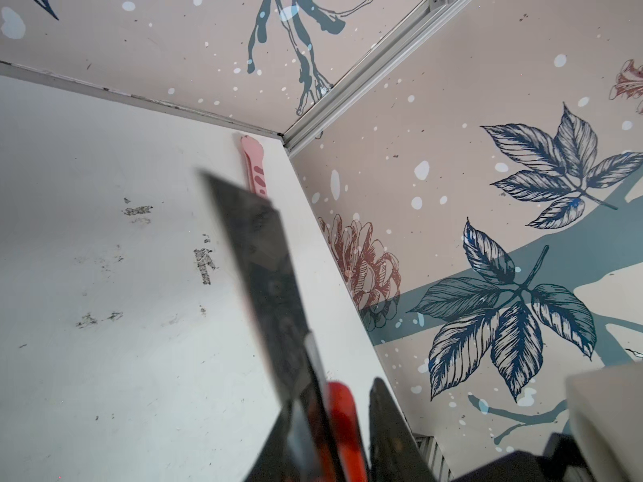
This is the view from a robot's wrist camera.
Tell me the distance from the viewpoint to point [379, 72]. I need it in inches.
21.5 in
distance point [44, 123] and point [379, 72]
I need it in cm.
52.1 cm
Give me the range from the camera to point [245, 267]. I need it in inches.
15.9 in
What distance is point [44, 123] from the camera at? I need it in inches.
11.3 in
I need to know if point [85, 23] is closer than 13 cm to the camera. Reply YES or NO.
NO
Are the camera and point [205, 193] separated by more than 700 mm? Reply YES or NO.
NO
